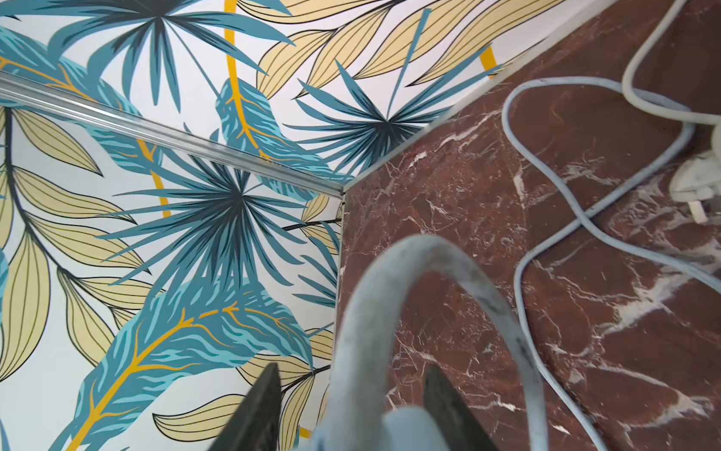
Seen from the camera, the point at [221, 105] lies at a depth of 56.5 cm.
Judging by eye, the point at [672, 339] is 24.5 cm from the camera.
Of the point at [386, 323] and the point at [563, 441], the camera is farther from the point at [563, 441].
The range from the camera to the point at [612, 142] is 30.1 cm.
The point at [553, 401] and the point at [409, 213] differ in depth, and the closer of them is the point at [553, 401].
Between the point at [409, 213] and the point at [672, 339], the distance is 35.9 cm.
